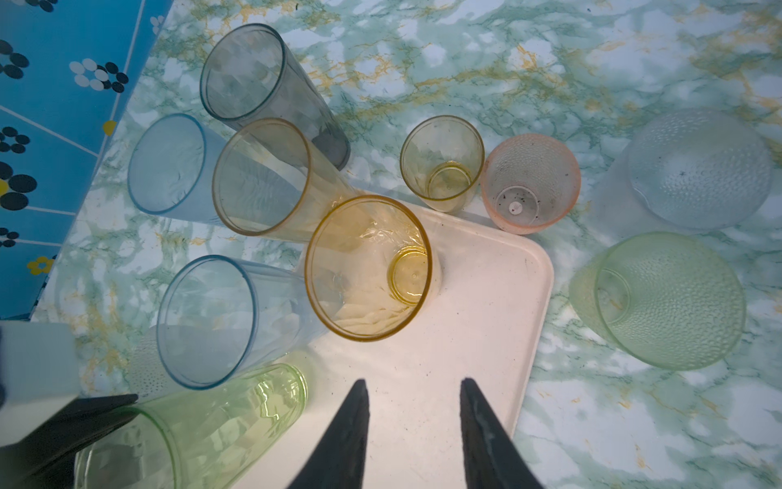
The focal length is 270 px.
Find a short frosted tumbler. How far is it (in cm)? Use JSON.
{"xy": [177, 150], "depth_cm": 25.7}
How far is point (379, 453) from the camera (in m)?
0.278
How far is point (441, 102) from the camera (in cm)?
33.2
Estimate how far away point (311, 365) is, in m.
0.310
